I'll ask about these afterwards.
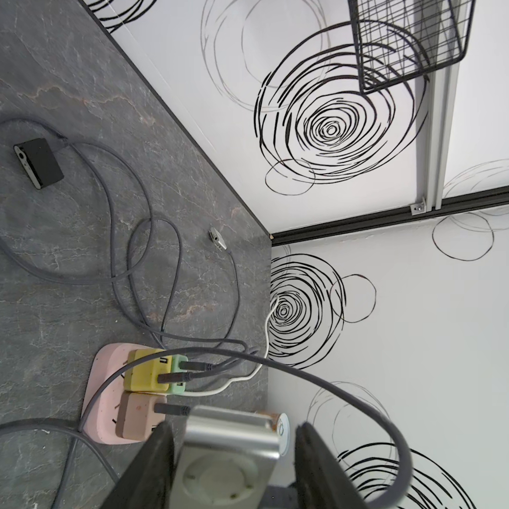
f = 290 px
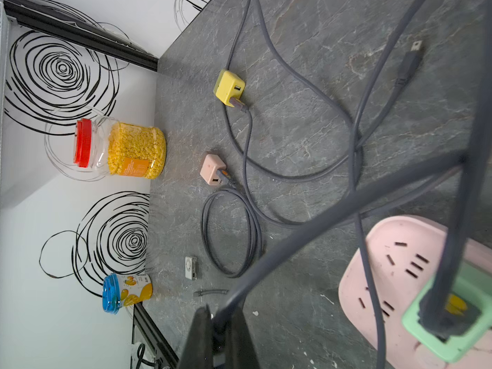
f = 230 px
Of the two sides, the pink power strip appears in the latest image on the right.
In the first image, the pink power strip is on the left.
